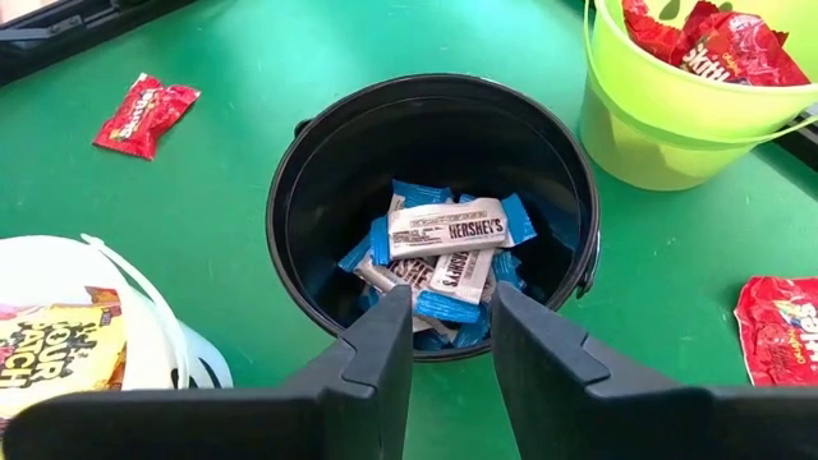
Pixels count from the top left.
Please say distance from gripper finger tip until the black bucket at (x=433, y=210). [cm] About 13.8cm.
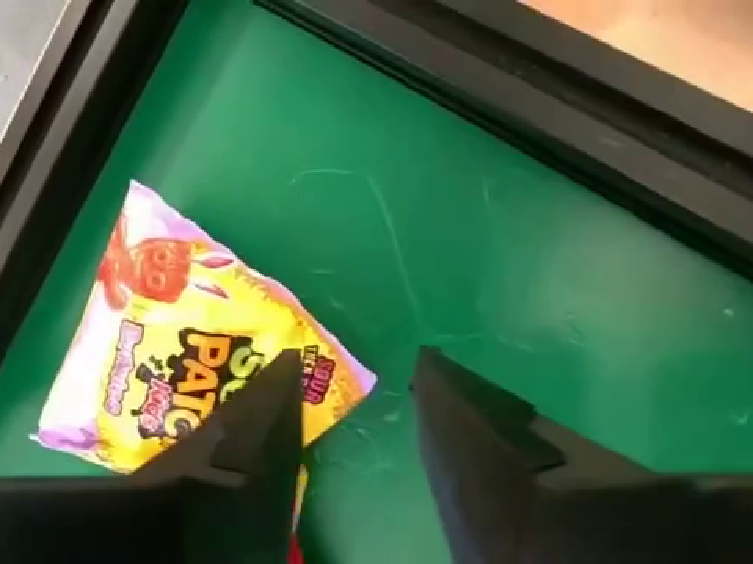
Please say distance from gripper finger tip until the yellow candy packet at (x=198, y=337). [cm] About 4.2cm.
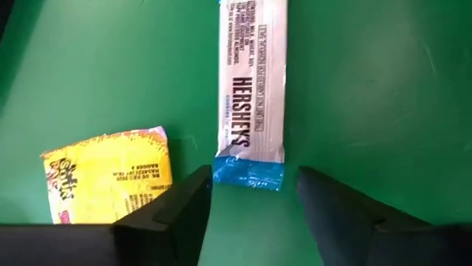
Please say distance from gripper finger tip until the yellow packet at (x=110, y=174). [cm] About 7.3cm.
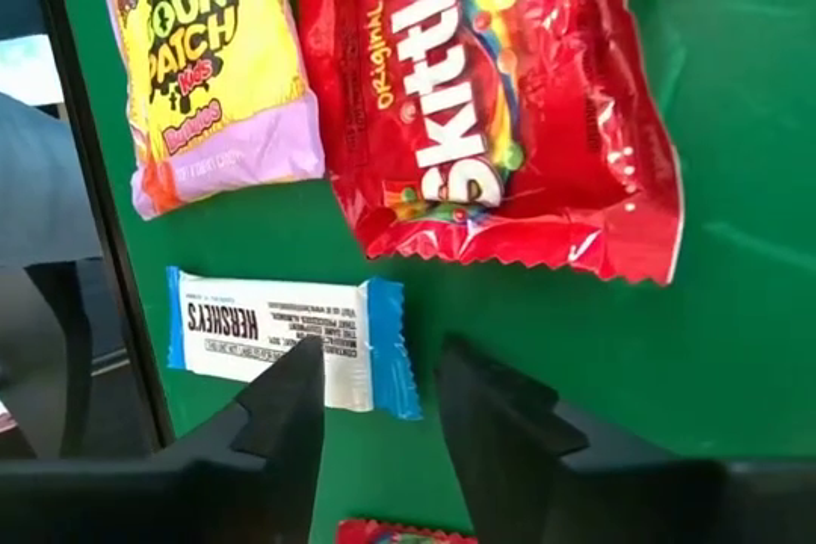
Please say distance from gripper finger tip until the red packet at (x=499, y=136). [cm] About 5.1cm.
